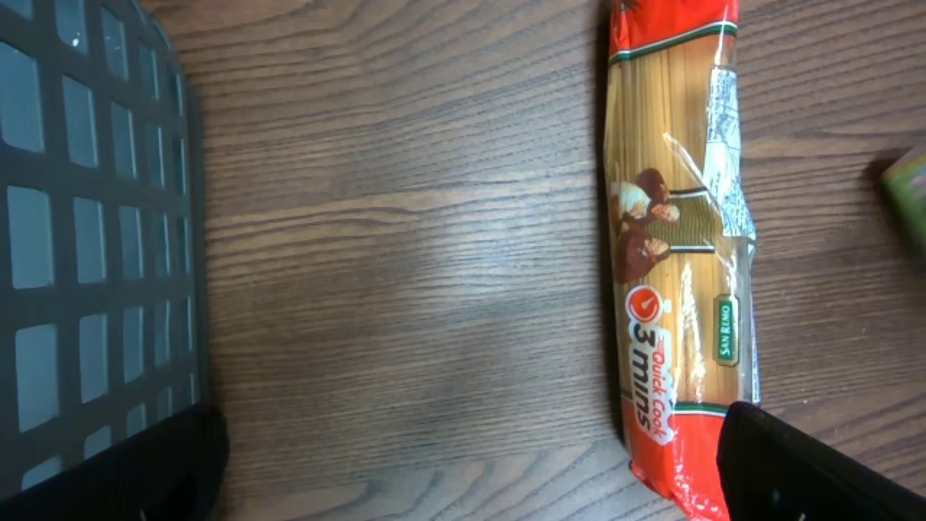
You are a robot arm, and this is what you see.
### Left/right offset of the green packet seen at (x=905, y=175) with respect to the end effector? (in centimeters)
right: 24.8 centimeters

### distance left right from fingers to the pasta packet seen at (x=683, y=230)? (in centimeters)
right: 10.5 centimeters

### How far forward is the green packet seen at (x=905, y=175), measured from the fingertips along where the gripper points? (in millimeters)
187 millimeters

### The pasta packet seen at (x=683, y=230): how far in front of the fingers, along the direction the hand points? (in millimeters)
137 millimeters

